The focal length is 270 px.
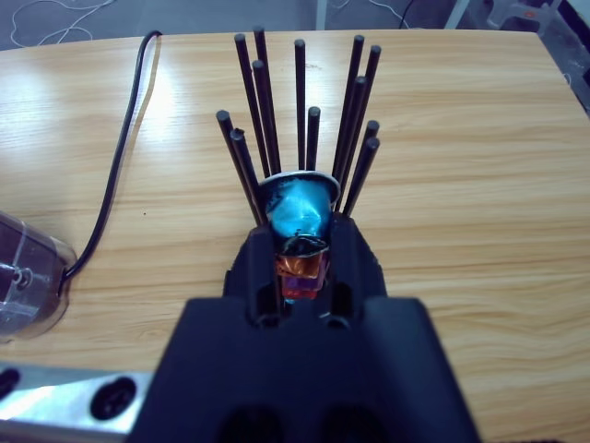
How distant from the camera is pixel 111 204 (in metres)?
0.28

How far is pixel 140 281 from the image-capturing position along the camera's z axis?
25.7 cm

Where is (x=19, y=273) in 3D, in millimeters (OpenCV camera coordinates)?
(-211, 29, 198)

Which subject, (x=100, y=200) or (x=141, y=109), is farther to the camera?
(x=141, y=109)

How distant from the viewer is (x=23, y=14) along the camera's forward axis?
161.6cm

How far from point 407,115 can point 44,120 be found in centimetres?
44.8

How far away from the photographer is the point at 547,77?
375 mm

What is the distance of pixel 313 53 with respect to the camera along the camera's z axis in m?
0.38

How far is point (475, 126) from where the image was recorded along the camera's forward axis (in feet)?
1.10

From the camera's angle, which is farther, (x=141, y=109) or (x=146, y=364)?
(x=141, y=109)

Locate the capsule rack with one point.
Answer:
(300, 138)

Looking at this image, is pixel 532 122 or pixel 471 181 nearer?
pixel 471 181

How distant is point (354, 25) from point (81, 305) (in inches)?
73.79

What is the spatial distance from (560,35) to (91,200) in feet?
7.71

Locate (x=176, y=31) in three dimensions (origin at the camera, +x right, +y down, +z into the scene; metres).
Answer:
(-0.721, -1.155, 1.544)

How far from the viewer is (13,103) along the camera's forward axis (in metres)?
0.34

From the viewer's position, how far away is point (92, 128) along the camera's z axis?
323 millimetres

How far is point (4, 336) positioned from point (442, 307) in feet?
1.21
